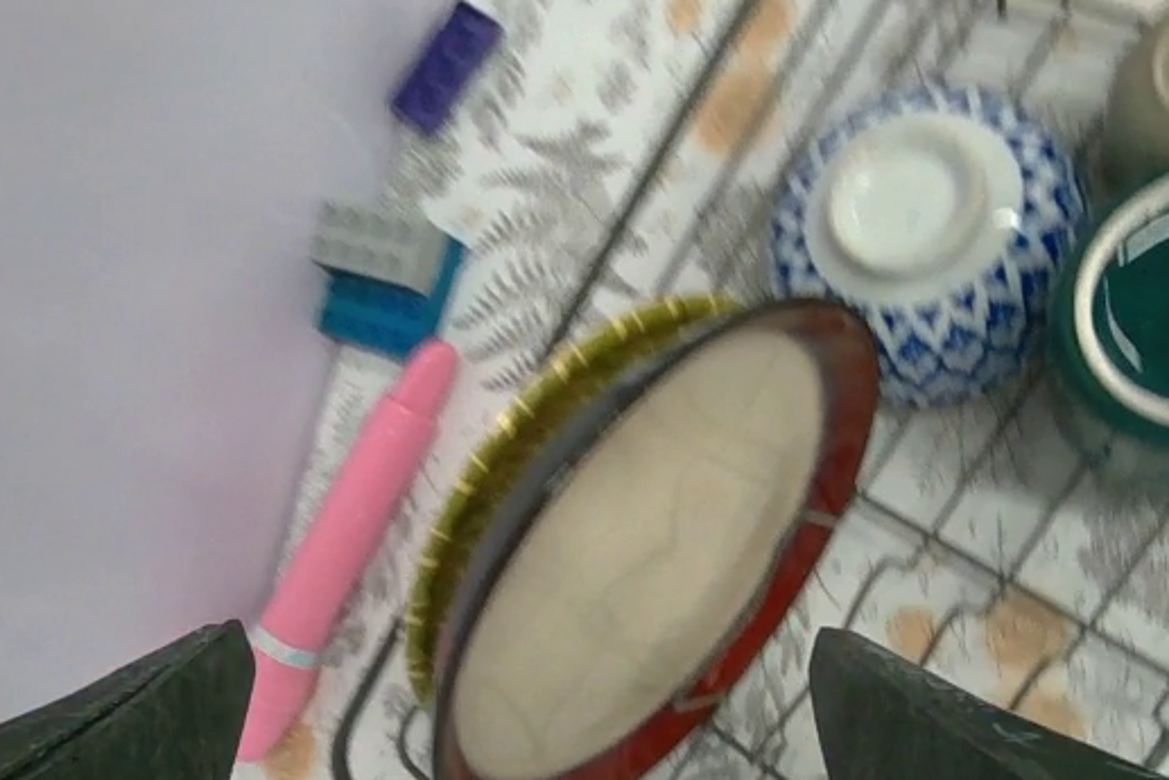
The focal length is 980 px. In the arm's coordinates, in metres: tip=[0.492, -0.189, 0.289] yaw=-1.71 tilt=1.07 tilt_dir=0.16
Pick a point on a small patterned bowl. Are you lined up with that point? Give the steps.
Small patterned bowl: at (928, 215)
Where the gripper would land if lowered vertically: (856, 650)
Gap right in the image ≈ 0.043 m
Gap up in the image ≈ 0.141 m
Image right, in the arm's axes = (cos(yaw), sin(yaw)) = (cos(-1.71), sin(-1.71)) = (-0.139, -0.990)
Image up, in the arm's axes = (-sin(yaw), cos(yaw)) = (0.990, -0.139)
Move = gap right × image right + gap up × image up = 0.043 × (-0.139, -0.990) + 0.141 × (0.990, -0.139) = (0.134, -0.062) m
Target = tip + move = (0.492, -0.189) + (0.134, -0.062) = (0.626, -0.251) m
Length of the move = √(0.134² + (-0.062)²) = 0.148 m
Lined up (within 0.02 m)? 0.148 ≥ 0.02, so no
